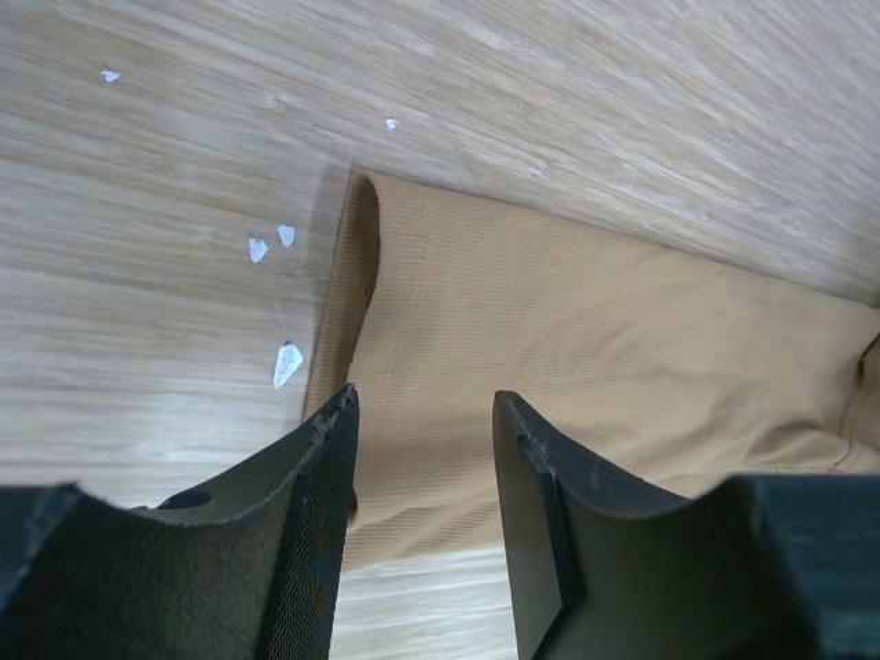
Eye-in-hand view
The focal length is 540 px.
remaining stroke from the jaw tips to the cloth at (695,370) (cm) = 8.3
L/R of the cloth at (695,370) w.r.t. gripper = right
